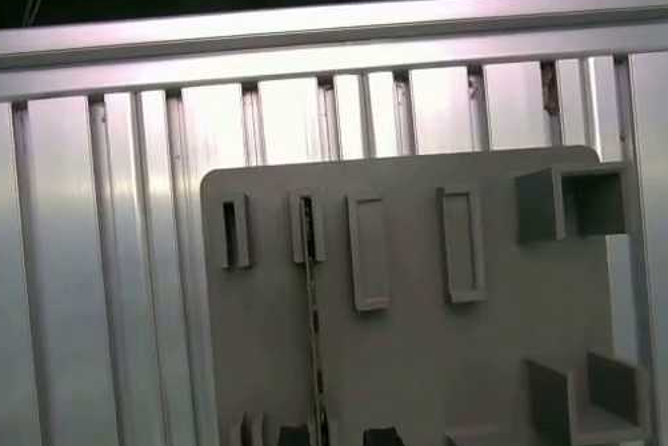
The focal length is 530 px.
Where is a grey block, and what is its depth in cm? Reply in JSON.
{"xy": [592, 200], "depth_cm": 25.9}
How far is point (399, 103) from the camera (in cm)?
28.0
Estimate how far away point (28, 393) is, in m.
0.272
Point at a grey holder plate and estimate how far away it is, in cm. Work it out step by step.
Position in the image: (427, 346)
Edges: (214, 369), (609, 342)
Size in the image = sqrt((609 - 214)**2 + (369 - 342)**2) = 396 px
Actual size ~ 20.6 cm
Depth = focal length * actual size / size in the image = 530 * 20.6 / 396 = 27.6 cm
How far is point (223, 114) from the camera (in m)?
0.276
